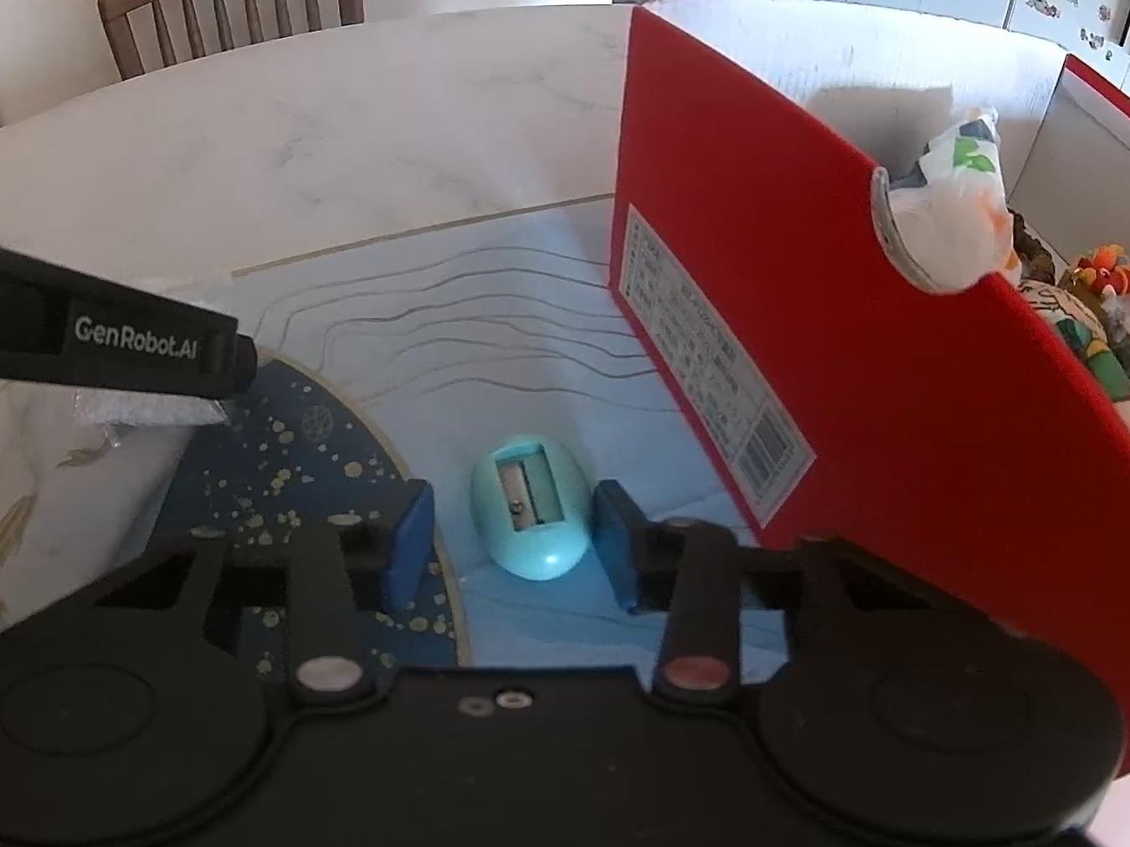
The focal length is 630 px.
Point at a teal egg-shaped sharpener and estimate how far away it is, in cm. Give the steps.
Pixel: (531, 494)
Endpoints: (531, 436), (531, 579)
Size in the image = 579 - 436 = 143 px
Physical size ≈ 3.4 cm
Depth = focal length × physical size / size in the image = 630 × 3.4 / 143 = 15.0 cm
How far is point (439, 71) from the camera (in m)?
0.365
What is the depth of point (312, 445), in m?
0.184
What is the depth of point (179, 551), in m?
0.081
